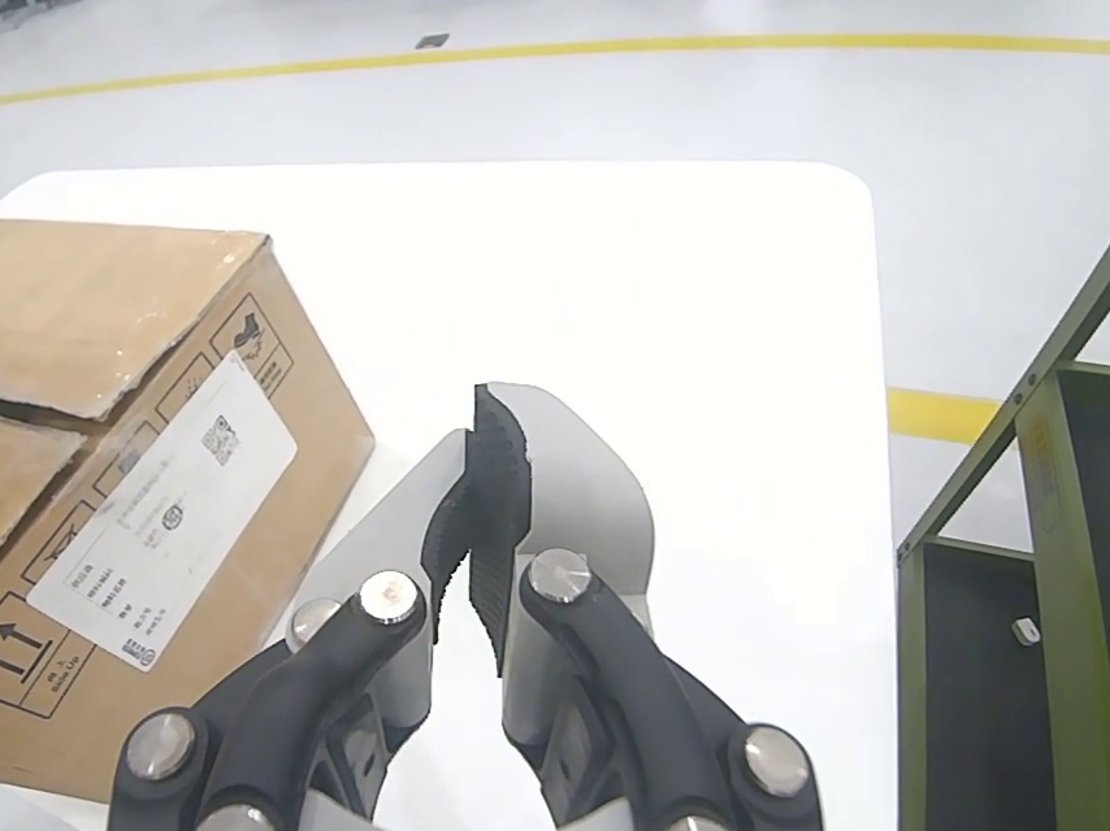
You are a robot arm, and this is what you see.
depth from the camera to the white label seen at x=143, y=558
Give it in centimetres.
roughly 26.6 cm
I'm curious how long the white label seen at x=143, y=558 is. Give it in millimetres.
roughly 129 mm
